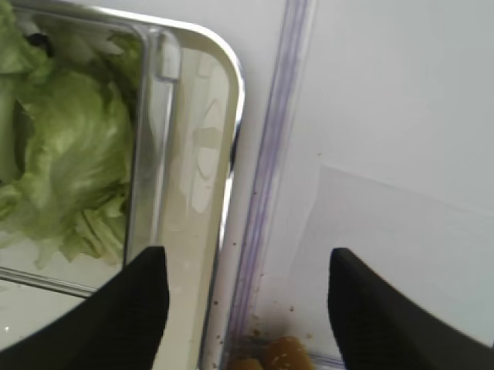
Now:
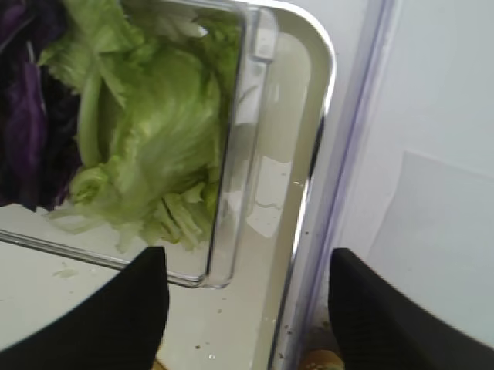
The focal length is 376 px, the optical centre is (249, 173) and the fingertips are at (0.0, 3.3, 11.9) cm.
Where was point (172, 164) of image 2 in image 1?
[79, 181]
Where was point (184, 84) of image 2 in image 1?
[90, 102]
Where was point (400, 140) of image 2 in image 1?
[316, 154]
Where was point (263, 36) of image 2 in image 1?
[168, 57]
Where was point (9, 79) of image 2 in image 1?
out of view
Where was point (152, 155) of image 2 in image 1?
[60, 172]
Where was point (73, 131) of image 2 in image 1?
out of view
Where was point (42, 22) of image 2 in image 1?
out of view
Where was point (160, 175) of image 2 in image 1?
[68, 192]
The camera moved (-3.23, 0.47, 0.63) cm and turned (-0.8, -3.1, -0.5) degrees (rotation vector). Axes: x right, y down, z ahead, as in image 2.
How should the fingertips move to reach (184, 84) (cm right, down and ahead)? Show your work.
In image 1: (90, 102)
Lens distortion: small
Corrected for the turn = (90, 102) rotated by (0.8, 3.1, 0.5) degrees = (114, 97)
Shift in x = 114 − 184 = -70 px
Pixels from centre = 114 − 249 = -135 px
Depth = (focal length × move right − pixels from centre × move ahead) / shift = (376 × (-3.23) − (-135) × 0.63) / (-70) = (-1214.48 − (-85.05)) / (-70) = -1129.43 / (-70) = 16.1 cm
Right of the camera = (x − centre x) × depth / focal length = (184 − 249) × 16.1 / 376 = -2.8 cm
Down from the camera = (y − centre y) × depth / focal length = (84 − 173) × 16.1 / 376 = -3.8 cm
From the fingertips = (right, down, depth) − fingertips = (-2.8, -3.8, 16.1) − (0.0, 3.3, 11.9) = (-2.8, -7.1, 4.2) cm
Between the fingers? no
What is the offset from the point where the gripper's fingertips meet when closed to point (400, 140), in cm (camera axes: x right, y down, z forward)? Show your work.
In image 1: (316, 154)
Lens distortion: small
Corrected for the turn = (316, 154) rotated by (0.8, 3.1, 0.5) degrees = (337, 149)
Shift in x = 337 − 400 = -63 px
Pixels from centre = 337 − 249 = 88 px
Depth = (focal length × move right − pixels from centre × move ahead) / shift = (376 × (-3.23) − 88 × 0.63) / (-63) = (-1214.48 − 55.44) / (-63) = -1269.92 / (-63) = 20.2 cm
Right of the camera = (x − centre x) × depth / focal length = (400 − 249) × 20.2 / 376 = 8.1 cm
Down from the camera = (y − centre y) × depth / focal length = (140 − 173) × 20.2 / 376 = -1.8 cm
From the fingertips = (right, down, depth) − fingertips = (8.1, -1.8, 20.2) − (0.0, 3.3, 11.9) = (8.1, -5.1, 8.3) cm
Between the fingers? no
